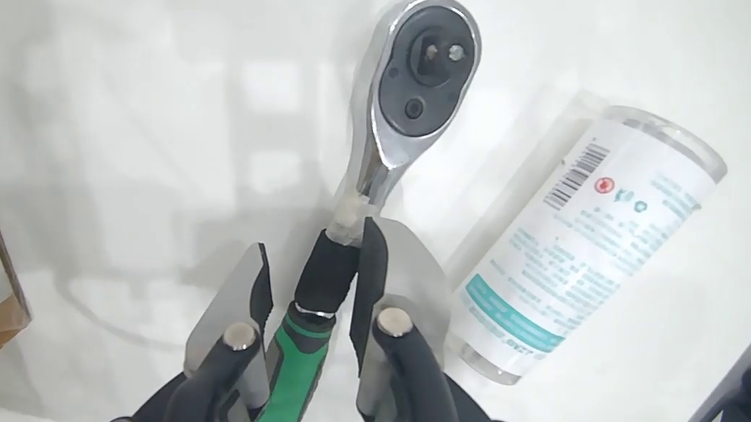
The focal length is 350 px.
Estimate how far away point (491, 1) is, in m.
0.110
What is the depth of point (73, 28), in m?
0.122
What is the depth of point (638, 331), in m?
0.157
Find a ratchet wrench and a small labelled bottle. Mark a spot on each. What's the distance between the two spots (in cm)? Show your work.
Ratchet wrench: pixel (417, 68), depth ≈ 10.4 cm
Small labelled bottle: pixel (635, 176), depth ≈ 9.4 cm
Gap in the image plane ≈ 6.9 cm
Depth gap = 10.4 - 9.4 = 1.0 cm
Distance = sqrt(gap in the image plane^2 + depth gap^2) = sqrt(6.9^2 + 1.0^2) = 7.0 cm
